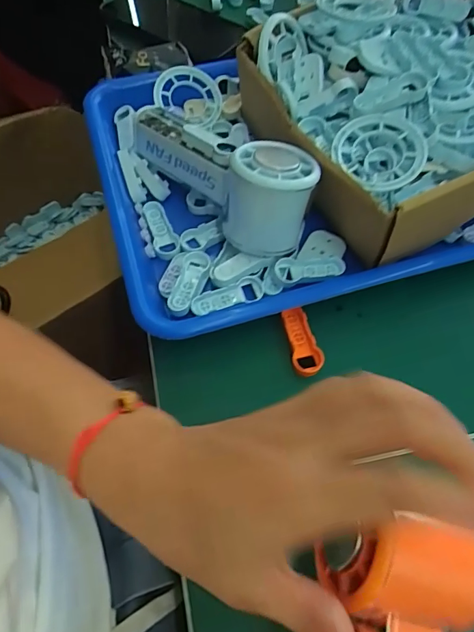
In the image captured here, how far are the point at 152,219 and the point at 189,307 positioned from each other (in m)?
0.090

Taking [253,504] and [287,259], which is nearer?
[253,504]

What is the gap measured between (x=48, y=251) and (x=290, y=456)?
0.610 meters

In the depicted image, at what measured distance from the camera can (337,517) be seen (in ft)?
0.494

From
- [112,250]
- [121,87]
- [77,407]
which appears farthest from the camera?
[112,250]

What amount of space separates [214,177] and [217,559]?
0.767ft

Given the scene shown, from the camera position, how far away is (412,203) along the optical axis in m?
0.255

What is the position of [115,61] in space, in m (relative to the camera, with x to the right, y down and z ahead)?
(-0.108, -0.225, 0.392)

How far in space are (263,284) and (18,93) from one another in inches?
46.40

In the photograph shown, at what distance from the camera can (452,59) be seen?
30.4 centimetres

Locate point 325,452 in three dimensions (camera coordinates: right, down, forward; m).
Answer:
(0.032, 0.049, 0.158)

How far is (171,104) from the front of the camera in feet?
1.260

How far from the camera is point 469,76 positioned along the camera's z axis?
0.987ft

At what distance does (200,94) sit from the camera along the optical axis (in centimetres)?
39.0

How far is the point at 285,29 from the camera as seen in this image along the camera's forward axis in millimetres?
318

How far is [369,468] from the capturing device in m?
0.151

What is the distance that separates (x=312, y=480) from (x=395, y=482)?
2.7 cm

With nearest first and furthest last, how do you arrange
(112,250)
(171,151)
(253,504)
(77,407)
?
(253,504) → (77,407) → (171,151) → (112,250)

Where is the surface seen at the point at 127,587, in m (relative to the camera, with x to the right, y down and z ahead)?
(-0.071, 0.175, 0.285)

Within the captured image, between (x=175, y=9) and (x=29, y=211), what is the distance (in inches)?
18.28

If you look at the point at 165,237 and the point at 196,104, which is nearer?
the point at 165,237

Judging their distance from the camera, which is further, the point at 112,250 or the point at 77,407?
the point at 112,250

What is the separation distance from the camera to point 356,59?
0.308 m
